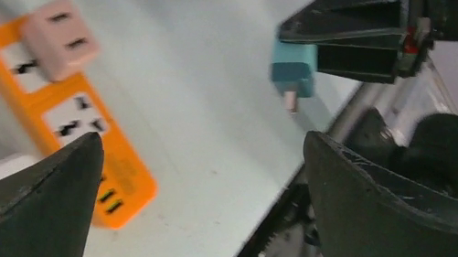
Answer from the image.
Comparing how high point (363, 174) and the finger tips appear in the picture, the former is lower.
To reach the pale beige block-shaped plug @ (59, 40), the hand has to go left.
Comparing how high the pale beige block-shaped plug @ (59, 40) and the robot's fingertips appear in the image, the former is higher.
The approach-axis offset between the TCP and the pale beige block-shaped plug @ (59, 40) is 89mm.
